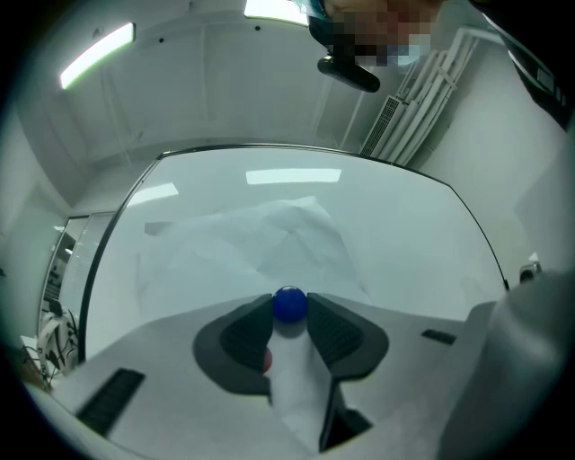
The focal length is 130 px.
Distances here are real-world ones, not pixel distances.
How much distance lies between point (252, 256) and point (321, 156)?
0.248 m

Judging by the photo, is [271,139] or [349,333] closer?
[349,333]

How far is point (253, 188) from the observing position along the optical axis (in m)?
0.176

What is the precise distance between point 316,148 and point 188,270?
0.328m

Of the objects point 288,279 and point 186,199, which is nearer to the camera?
point 288,279

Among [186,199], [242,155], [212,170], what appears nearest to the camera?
[186,199]

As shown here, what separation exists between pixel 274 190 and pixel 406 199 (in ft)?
0.866

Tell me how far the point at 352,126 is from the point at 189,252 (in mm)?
2322

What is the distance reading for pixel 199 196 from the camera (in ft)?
0.513

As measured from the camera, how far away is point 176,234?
121 mm

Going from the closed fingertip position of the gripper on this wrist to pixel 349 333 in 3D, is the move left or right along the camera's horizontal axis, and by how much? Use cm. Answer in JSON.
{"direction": "right", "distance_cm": 2.0}

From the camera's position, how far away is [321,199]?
0.590 feet

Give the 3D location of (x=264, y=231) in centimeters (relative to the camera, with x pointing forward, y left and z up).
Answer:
(13.7, 2.5, -0.2)

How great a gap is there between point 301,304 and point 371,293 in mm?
73

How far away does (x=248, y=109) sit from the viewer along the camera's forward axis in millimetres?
1278

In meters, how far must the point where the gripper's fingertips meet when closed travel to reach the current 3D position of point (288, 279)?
0.013

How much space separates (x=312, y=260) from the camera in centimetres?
12.5

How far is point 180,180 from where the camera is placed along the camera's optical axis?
0.172 m

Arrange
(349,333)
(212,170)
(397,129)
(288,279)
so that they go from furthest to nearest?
(397,129)
(212,170)
(288,279)
(349,333)

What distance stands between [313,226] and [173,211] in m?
0.171

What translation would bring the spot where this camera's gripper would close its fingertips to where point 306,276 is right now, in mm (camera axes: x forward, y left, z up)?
(6, -8, 11)

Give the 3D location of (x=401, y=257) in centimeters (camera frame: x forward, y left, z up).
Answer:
(14.2, -14.3, -3.6)

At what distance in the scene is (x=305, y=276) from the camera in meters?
0.116

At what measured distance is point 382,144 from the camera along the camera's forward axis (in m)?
1.419

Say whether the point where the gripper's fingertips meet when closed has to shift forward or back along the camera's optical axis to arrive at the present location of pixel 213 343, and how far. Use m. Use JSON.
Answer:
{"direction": "back", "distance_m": 0.073}

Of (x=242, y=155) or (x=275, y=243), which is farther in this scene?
(x=242, y=155)

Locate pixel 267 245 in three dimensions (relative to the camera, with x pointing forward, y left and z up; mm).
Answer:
(128, 21, -16)
